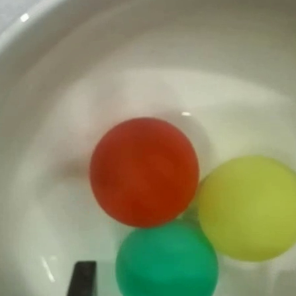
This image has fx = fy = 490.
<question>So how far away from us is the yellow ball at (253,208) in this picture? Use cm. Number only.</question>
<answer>18.1</answer>
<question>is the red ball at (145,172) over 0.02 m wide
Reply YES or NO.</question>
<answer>YES.</answer>
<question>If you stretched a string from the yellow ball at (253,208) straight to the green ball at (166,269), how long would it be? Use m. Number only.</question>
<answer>0.040</answer>
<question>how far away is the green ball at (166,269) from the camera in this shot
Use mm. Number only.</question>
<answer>189</answer>
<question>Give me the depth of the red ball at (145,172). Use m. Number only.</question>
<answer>0.176</answer>
